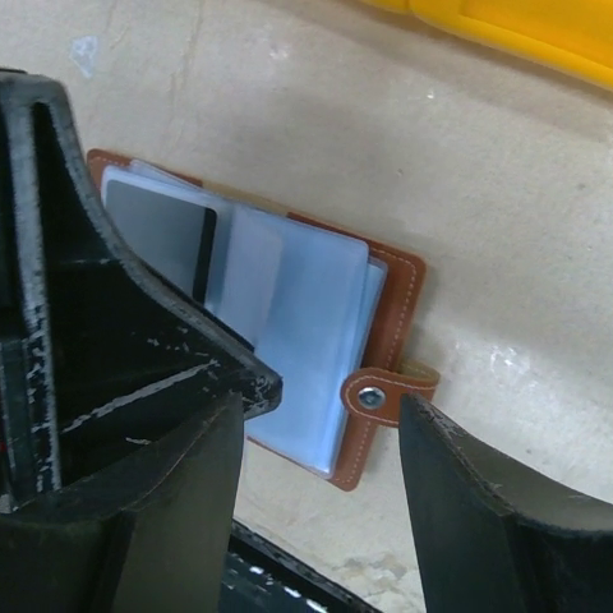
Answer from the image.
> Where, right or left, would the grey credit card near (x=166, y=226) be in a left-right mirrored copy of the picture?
right
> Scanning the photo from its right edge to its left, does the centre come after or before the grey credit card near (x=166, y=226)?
before
